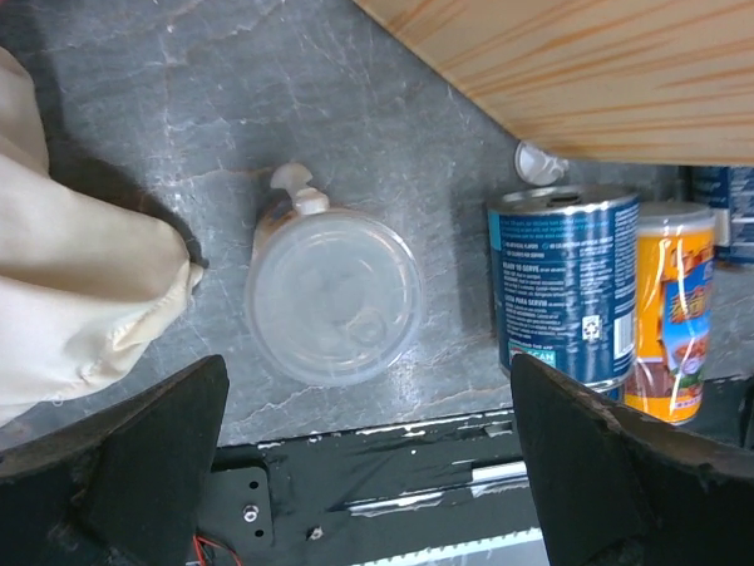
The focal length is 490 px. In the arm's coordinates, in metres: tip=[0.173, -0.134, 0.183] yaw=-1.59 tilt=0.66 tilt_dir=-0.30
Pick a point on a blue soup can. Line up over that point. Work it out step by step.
Blue soup can: pixel (562, 240)
Going straight down, the gripper lands at: (348, 330)
Offset right in the picture ≈ 0.127 m
Offset up in the picture ≈ 0.021 m
Picture right, in the arm's axes = (cos(yaw), sin(yaw)) = (cos(-1.59), sin(-1.59)) = (-0.019, -1.000)
Picture up, in the arm's axes = (-sin(yaw), cos(yaw)) = (1.000, -0.019)
Move = offset right × picture right + offset up × picture up = 0.127 × (-0.019, -1.000) + 0.021 × (1.000, -0.019) = (0.019, -0.127) m
New position = tip + move = (0.173, -0.134) + (0.019, -0.127) = (0.192, -0.261) m
Distance to move = √(0.019² + (-0.127)²) = 0.128 m
Lined up before moving (within 0.02 m)? 0.128 ≥ 0.02, so no
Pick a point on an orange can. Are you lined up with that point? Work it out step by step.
Orange can: pixel (674, 230)
Going straight down, the gripper lands at: (348, 330)
Offset right in the picture ≈ 0.212 m
Offset up in the picture ≈ 0.023 m
Picture right, in the arm's axes = (cos(yaw), sin(yaw)) = (cos(-1.59), sin(-1.59)) = (-0.019, -1.000)
Picture up, in the arm's axes = (-sin(yaw), cos(yaw)) = (1.000, -0.019)
Move = offset right × picture right + offset up × picture up = 0.212 × (-0.019, -1.000) + 0.023 × (1.000, -0.019) = (0.019, -0.212) m
New position = tip + move = (0.173, -0.134) + (0.019, -0.212) = (0.192, -0.346) m
Distance to move = √(0.019² + (-0.212)²) = 0.213 m
Lined up (within 0.02 m)? 0.213 ≥ 0.02, so no
